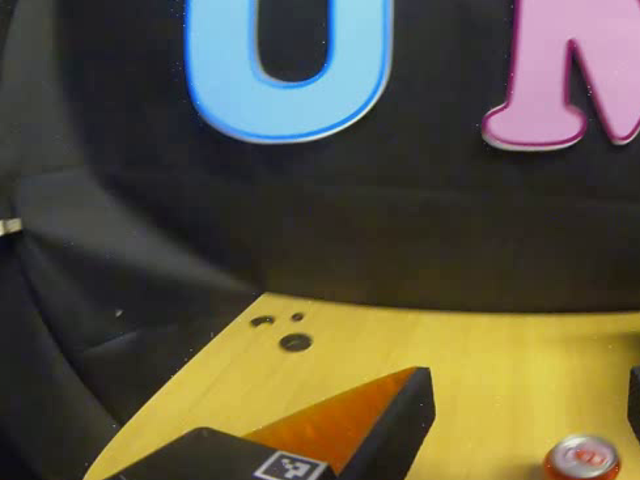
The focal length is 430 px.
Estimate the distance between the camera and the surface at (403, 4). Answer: roughly 39.9 centimeters
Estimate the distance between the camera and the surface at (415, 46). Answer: roughly 41.5 centimeters
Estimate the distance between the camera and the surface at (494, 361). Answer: roughly 52.6 centimeters
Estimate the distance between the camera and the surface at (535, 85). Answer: roughly 37.7 centimeters
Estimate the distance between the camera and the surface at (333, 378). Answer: roughly 56.0 centimeters
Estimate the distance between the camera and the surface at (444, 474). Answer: roughly 37.0 centimeters
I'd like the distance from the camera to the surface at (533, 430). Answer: roughly 39.2 centimeters
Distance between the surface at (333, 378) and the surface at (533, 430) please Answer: roughly 27.0 centimeters
